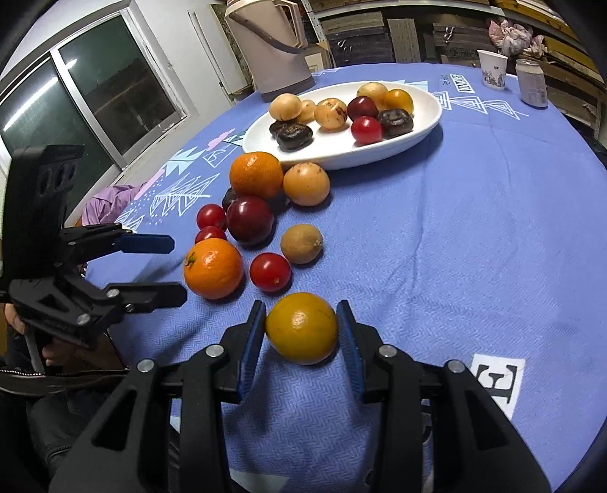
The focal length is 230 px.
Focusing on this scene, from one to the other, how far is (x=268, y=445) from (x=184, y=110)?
1.725m

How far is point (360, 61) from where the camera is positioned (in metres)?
1.064

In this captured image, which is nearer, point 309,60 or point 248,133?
point 248,133

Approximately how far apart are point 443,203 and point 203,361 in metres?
0.184

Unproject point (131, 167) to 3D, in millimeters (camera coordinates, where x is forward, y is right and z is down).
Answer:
(1027, -977, -479)

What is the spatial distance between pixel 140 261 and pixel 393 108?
0.377 m

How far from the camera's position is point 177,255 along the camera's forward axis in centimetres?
22.9

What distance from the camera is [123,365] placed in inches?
6.28

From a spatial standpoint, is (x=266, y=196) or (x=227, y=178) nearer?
(x=266, y=196)

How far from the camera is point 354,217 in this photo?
17.7 cm

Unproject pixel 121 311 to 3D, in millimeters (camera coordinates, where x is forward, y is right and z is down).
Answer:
(101, -102, 35)

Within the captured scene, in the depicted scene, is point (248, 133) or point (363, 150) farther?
point (248, 133)

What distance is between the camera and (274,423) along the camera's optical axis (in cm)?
10.0

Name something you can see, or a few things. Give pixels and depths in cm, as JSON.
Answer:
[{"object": "round yellow-orange fruit", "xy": [301, 328], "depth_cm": 9.6}]

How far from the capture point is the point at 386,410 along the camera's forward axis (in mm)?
50

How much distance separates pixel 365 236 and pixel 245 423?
0.479 ft

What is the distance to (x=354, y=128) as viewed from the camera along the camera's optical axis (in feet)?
0.693

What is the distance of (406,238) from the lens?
5.85 inches
